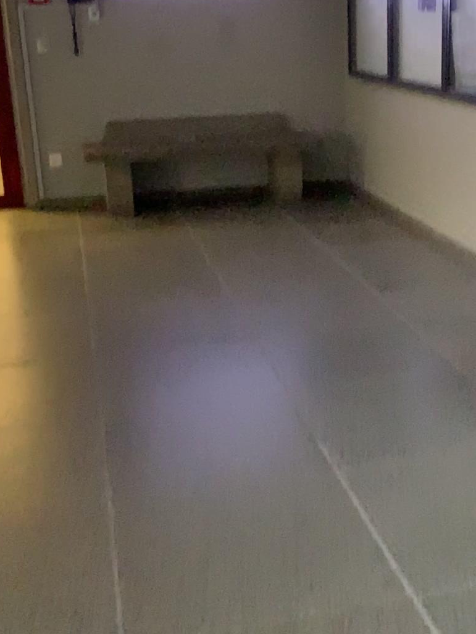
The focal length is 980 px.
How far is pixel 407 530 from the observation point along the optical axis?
264cm

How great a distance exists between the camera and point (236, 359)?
3.97 metres

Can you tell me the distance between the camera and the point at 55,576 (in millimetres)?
2558

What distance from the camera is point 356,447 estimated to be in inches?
124

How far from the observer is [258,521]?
2.75 m

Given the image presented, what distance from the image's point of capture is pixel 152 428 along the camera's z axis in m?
3.39
